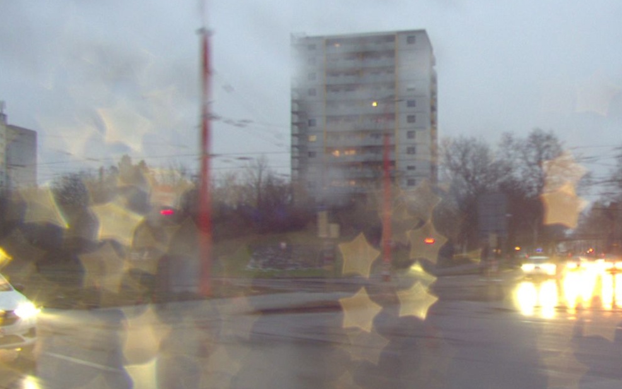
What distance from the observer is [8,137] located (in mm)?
30562

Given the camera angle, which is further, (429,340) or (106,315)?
(106,315)

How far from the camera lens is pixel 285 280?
52972 millimetres

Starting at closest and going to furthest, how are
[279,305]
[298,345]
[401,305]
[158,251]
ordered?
[298,345] < [401,305] < [279,305] < [158,251]

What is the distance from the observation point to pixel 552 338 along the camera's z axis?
1009 cm

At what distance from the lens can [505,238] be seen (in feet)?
155

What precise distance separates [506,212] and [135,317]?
3599 centimetres

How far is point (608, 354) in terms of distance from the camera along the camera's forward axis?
27.2 feet

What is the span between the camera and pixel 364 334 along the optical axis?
38.0 feet

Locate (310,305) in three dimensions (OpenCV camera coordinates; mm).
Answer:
(-2, 3545, 20686)

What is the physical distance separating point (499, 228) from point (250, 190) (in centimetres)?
3560

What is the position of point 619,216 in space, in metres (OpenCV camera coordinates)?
(36.16, 2.29, 69.49)

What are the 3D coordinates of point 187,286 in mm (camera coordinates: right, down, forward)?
(-5156, 3819, 27676)

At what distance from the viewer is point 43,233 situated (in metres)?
62.8

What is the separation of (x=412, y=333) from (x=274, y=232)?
65.9m

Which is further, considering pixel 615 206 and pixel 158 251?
pixel 158 251

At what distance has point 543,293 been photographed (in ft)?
137

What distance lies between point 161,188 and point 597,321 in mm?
12354

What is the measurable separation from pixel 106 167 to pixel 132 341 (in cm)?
742

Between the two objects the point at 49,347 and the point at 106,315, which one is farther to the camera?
the point at 106,315

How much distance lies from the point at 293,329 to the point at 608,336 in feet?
20.3

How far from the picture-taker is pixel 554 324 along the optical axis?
480 inches

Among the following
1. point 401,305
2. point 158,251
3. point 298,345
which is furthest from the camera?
point 158,251
